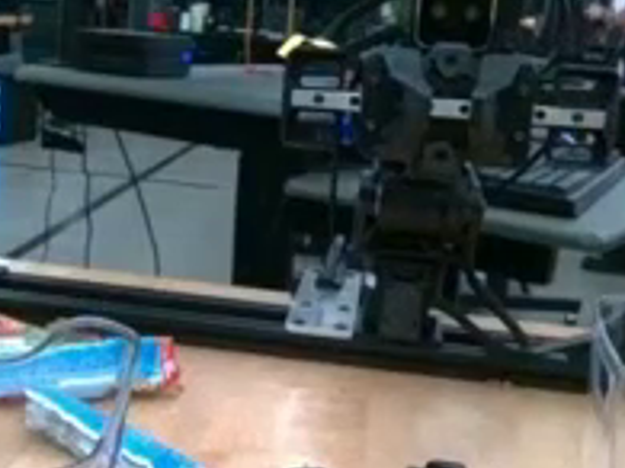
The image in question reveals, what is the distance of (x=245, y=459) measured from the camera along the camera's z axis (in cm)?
59.9

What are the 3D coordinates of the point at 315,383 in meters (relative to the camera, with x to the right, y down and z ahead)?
(0.001, 0.107, 0.737)

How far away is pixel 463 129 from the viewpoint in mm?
574

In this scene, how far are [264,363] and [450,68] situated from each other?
0.277 m

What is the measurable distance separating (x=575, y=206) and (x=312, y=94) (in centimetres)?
57.6

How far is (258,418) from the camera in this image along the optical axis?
66.4 cm

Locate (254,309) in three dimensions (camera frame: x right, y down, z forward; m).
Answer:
(-0.048, 0.063, 0.845)

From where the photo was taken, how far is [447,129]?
1.917ft

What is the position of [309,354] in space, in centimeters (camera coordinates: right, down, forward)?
(-0.3, 9.3, 79.0)

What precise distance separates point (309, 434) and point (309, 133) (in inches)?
7.30

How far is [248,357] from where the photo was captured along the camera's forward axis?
77.8cm

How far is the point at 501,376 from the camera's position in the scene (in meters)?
0.789

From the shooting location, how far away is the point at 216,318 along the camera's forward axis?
806mm

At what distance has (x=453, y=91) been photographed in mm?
582

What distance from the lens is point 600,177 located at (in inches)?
48.98
